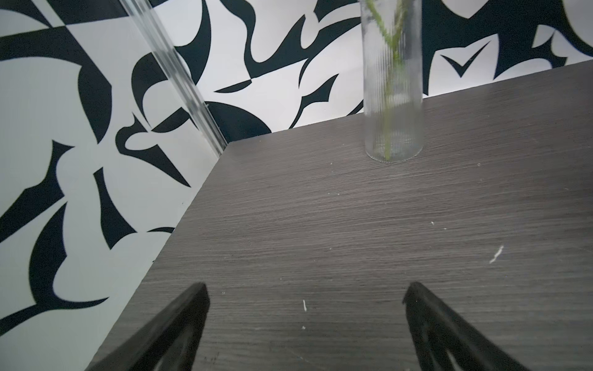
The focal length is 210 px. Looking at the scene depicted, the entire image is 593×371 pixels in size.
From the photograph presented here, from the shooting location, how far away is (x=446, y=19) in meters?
0.390

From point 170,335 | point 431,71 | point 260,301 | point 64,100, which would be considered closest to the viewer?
point 170,335

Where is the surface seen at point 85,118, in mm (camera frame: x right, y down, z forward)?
(-332, -84, 314)

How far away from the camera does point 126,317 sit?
0.263 meters

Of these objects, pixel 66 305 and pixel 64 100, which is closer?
pixel 66 305

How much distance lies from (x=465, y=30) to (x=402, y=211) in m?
0.381

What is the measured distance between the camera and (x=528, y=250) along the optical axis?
7.45 inches

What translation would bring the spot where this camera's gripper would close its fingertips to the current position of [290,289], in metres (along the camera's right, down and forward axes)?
(-0.014, 0.064, 0.134)

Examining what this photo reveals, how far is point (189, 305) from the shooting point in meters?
0.083

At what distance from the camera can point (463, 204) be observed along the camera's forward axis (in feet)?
0.787

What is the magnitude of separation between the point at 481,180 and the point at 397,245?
0.450ft

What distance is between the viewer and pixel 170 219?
0.424 m

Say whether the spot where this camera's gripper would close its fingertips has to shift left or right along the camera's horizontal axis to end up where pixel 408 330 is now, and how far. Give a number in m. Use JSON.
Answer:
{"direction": "right", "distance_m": 0.088}

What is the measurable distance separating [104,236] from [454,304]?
1.493 feet

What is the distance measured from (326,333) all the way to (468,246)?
159 mm

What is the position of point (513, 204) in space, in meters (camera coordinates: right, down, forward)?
(0.226, 0.028, 0.223)

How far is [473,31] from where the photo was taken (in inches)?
15.55

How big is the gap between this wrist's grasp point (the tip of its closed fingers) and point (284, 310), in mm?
144

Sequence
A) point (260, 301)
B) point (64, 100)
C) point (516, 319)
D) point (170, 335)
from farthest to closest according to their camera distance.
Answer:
point (64, 100) → point (260, 301) → point (516, 319) → point (170, 335)

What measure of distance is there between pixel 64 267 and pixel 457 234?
1.574ft

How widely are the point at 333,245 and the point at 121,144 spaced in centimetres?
38.9

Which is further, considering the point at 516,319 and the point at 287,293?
the point at 287,293

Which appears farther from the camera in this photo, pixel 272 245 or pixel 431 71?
pixel 431 71

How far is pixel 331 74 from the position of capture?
46.8 centimetres

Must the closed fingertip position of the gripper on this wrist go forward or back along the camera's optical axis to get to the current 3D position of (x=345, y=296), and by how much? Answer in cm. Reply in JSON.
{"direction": "forward", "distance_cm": 11.3}

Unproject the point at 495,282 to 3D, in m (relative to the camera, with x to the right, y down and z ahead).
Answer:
(0.166, 0.085, 0.180)

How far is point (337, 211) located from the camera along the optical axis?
0.944ft
